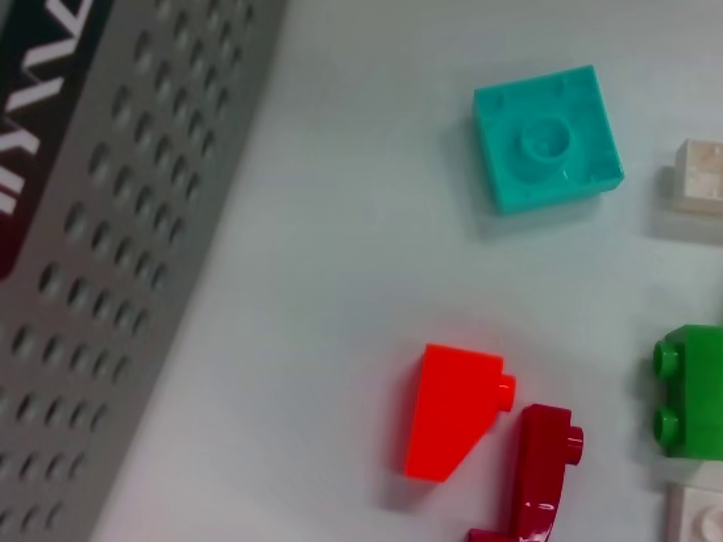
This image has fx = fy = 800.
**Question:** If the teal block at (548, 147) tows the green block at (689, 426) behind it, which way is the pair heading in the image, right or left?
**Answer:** Left

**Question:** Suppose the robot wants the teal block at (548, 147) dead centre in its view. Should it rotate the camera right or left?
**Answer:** Right

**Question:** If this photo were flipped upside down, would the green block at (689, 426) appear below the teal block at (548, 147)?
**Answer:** No

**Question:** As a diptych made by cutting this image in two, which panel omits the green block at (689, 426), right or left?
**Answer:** Left

